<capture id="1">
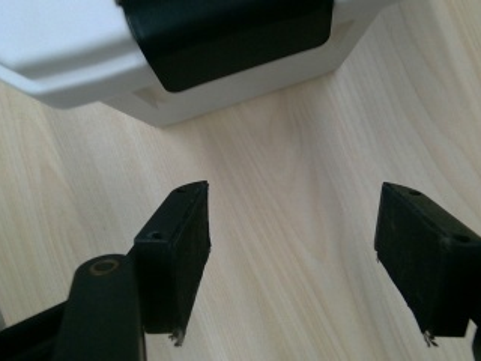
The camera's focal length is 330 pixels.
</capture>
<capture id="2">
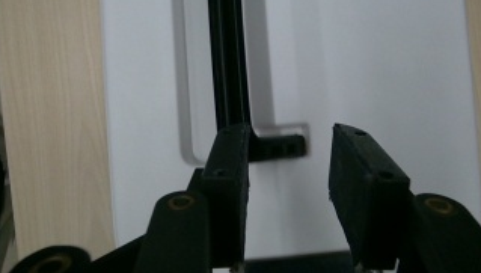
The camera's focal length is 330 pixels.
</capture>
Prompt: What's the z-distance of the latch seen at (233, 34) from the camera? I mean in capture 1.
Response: Approx. 110 mm.

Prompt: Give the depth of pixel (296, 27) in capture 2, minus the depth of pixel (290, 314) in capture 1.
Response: -92 mm.

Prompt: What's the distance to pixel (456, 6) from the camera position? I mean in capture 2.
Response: Approx. 148 mm.

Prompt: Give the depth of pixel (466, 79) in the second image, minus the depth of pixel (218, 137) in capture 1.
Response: -101 mm.

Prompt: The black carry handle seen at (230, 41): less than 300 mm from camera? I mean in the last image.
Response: Yes.

